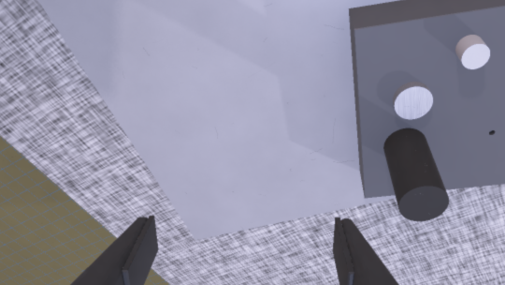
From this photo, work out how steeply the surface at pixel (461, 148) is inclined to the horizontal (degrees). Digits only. 0
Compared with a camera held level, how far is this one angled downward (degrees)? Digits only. 54
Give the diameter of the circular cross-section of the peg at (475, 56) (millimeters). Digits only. 17
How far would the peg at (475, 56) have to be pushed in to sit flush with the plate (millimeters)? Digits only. 14
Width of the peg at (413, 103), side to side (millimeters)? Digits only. 26
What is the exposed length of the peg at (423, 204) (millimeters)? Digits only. 65
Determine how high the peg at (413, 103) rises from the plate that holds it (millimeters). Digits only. 7
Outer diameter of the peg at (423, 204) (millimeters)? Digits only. 32
